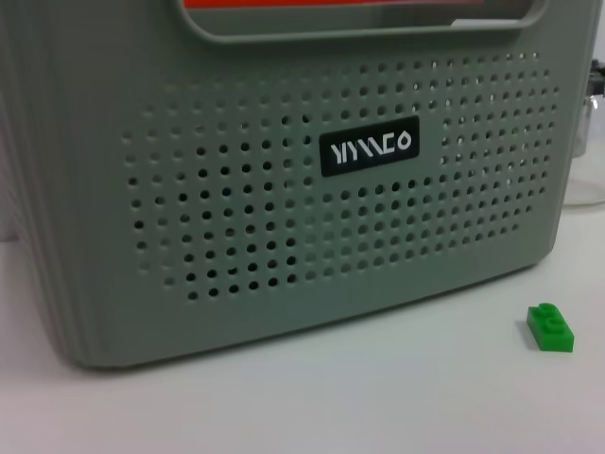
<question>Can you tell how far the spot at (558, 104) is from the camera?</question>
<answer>34.6 cm.</answer>
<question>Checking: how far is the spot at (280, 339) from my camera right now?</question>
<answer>32.2 cm.</answer>
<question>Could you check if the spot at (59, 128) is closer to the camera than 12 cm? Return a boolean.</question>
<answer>False</answer>
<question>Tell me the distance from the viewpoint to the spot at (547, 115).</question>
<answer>34.4 cm.</answer>
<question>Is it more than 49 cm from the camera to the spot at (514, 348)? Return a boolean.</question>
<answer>False</answer>
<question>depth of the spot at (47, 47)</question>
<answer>22.1 cm.</answer>
